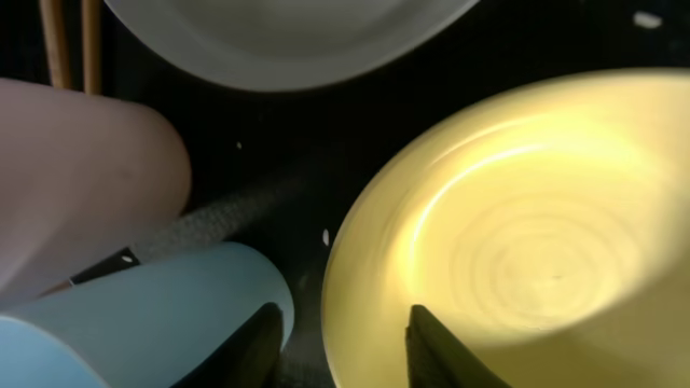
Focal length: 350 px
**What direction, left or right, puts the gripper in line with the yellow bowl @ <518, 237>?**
right

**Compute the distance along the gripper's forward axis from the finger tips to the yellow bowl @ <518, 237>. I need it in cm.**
2.7

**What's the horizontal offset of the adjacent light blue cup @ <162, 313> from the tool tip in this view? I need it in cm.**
4.9 to the left

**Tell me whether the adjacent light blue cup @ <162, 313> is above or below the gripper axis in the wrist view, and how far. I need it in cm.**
0.1 up

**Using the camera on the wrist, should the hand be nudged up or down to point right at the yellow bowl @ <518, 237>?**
up

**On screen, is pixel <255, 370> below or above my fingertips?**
below

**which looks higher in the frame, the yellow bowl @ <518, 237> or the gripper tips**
the yellow bowl @ <518, 237>

